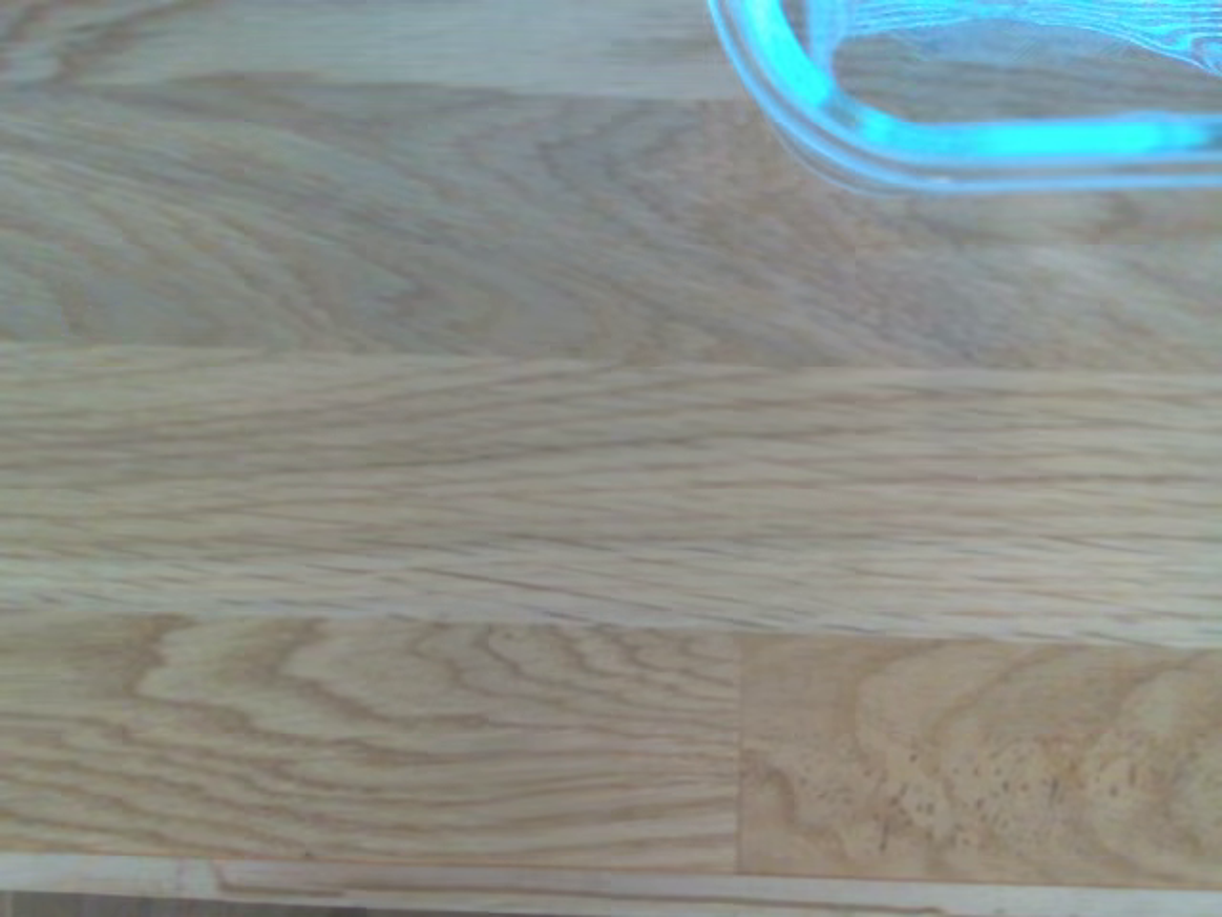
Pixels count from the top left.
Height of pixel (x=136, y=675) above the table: 0 millimeters
